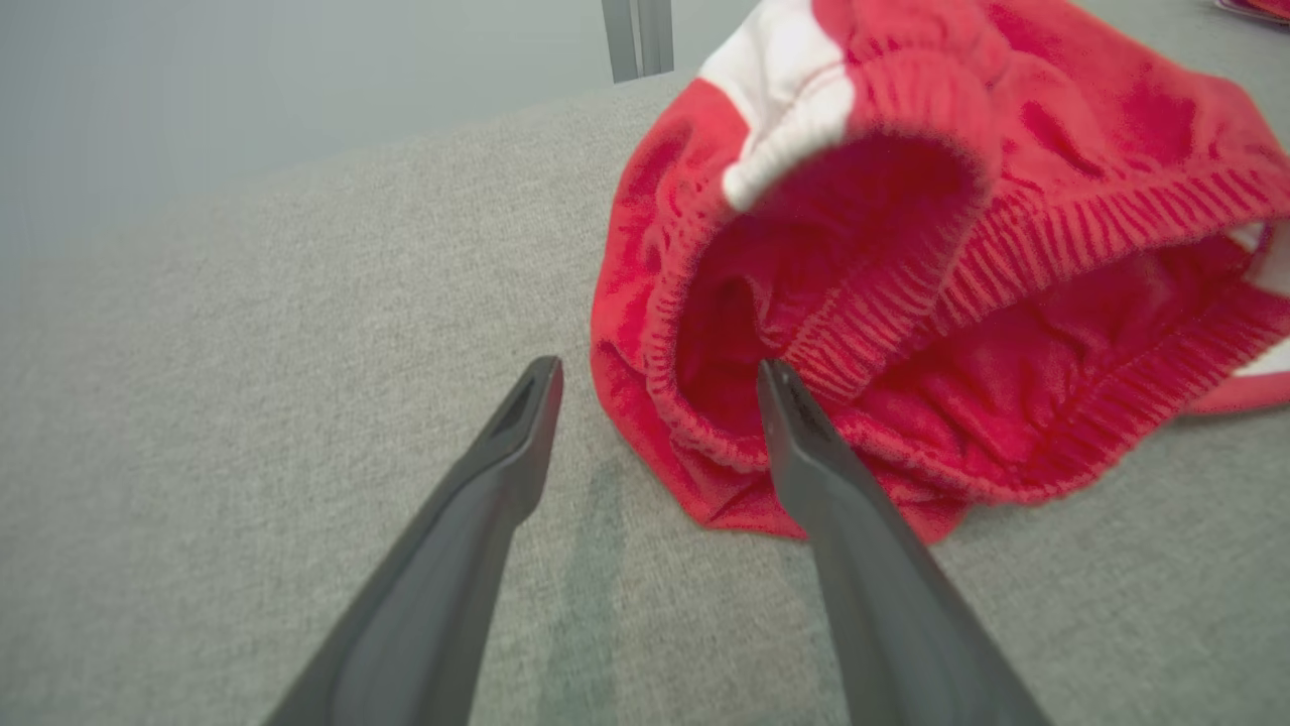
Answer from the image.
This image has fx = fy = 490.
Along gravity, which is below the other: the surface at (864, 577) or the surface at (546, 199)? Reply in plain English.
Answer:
The one that's lower is the surface at (546, 199).
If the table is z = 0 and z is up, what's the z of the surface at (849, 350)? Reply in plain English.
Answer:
Measured up from the table, the surface at (849, 350) is at 44 mm.
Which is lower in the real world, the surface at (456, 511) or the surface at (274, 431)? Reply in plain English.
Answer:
The one that's lower is the surface at (274, 431).
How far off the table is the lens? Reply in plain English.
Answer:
The camera is 125 mm above the table.
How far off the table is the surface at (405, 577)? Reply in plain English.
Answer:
Relative to the table, the height of the surface at (405, 577) is 63 mm.
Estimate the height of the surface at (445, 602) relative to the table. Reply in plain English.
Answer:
The surface at (445, 602) is 60 mm above the table.
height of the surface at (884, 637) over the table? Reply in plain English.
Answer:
The surface at (884, 637) is 56 mm above the table.
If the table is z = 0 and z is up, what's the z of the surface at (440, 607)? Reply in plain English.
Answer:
The surface at (440, 607) is 61 mm above the table.
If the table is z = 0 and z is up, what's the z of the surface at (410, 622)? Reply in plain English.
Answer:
The surface at (410, 622) is 63 mm above the table.
